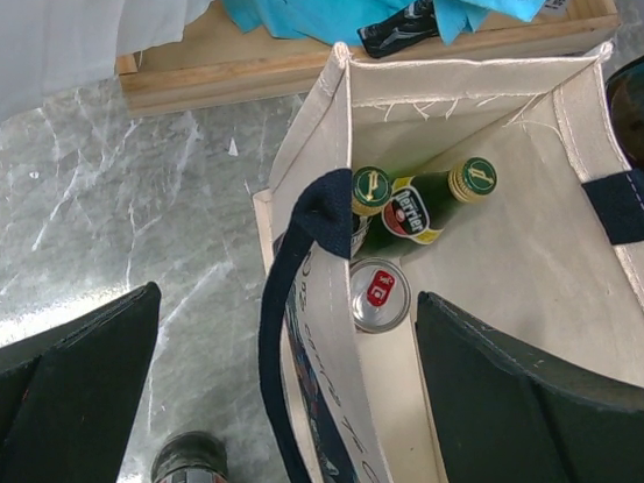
how far away is the cream bag @ x=516, y=231 from the silver can @ x=379, y=295
In m, please. Answer in a sentence.
distance from the silver can @ x=379, y=295 to the cream bag @ x=516, y=231 is roughly 0.104 m
Is the camera more than 0.4 m away from point x=609, y=197?
no
Could you check which is nearer to the camera, point x=147, y=54 or the cream bag @ x=516, y=231? Answer in a sentence.
Of the two, point x=147, y=54 and the cream bag @ x=516, y=231, the one nearest the camera is the cream bag @ x=516, y=231.
Compared with the silver can @ x=379, y=295, is point x=496, y=96 closer to the camera?
yes
what is distance of point x=563, y=396 to the camera
In m, please. Tell me briefly.
Point x=563, y=396 is at a depth of 0.068 m.
Depth of point x=101, y=12 from the viewer? In m, please. Tell me briefly.
Point x=101, y=12 lies at roughly 0.214 m from the camera.
Estimate, in the real 3D scene, the distance from point x=563, y=396 to point x=115, y=338. In m, please. Tell me briefly.
Straight-line distance, point x=563, y=396 to point x=115, y=338: 0.099 m.
Measure point x=358, y=386 to point x=101, y=12, straight line. In m, please. Answer in a sentence.
In the real scene, point x=358, y=386 and point x=101, y=12 are separated by 0.209 m, point to point.
